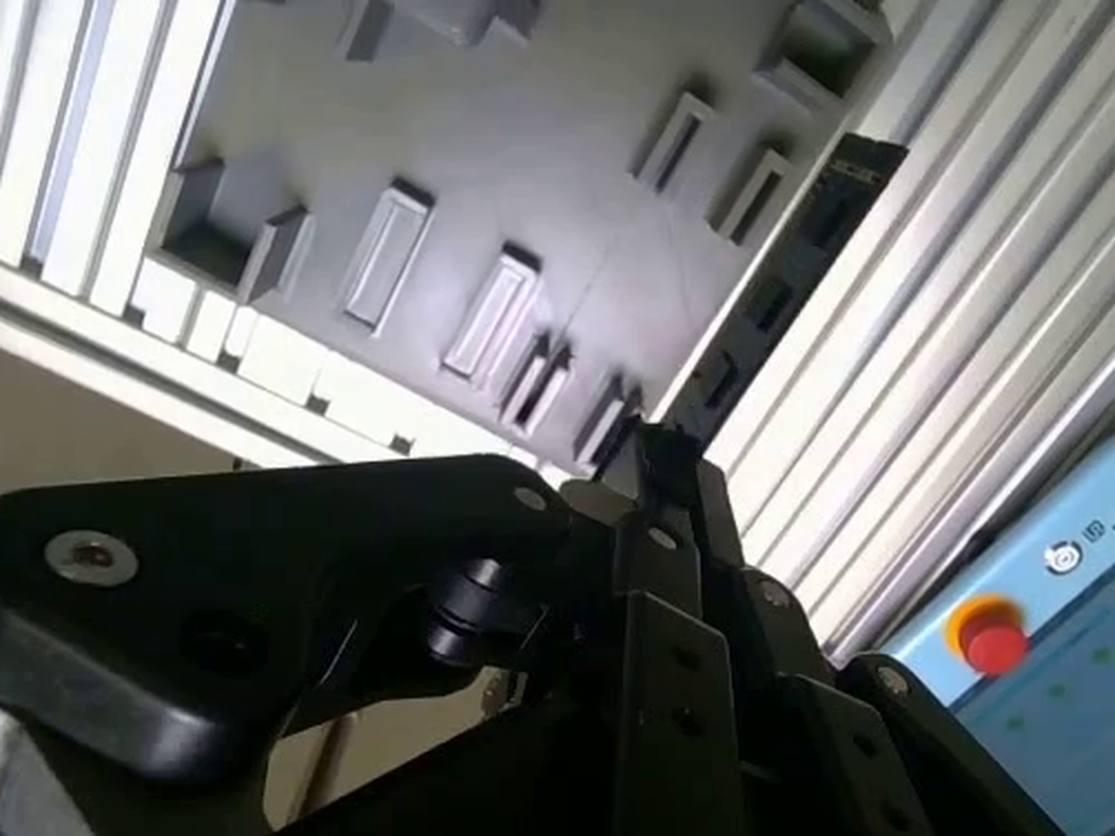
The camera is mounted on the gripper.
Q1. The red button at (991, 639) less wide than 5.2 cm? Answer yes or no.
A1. yes

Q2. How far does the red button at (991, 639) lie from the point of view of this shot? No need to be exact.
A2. around 40 cm

